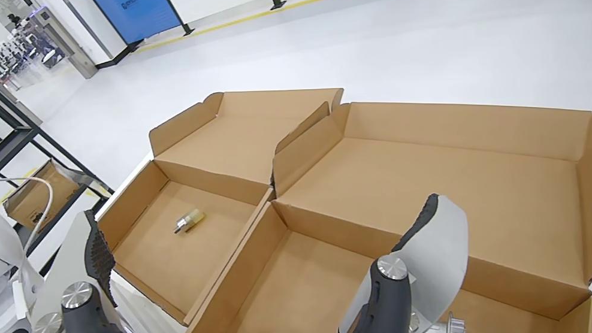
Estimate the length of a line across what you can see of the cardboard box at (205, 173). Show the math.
Actual size ≈ 45.5 cm
Endpoints: (132, 283), (260, 92)
Size in pixels = √((260 - 132)² + (283 - 92)²) = 230 px
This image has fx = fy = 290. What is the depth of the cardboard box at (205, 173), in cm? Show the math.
Depth = focal length × actual size / size in pixels = 290 × 45.5 / 230 = 57.4 cm
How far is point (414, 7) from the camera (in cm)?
194.5
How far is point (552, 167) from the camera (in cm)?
31.5
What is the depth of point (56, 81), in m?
4.07
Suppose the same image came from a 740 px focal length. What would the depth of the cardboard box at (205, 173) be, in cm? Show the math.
Depth = focal length × actual size / size in pixels = 740 × 45.5 / 230 = 146.4 cm
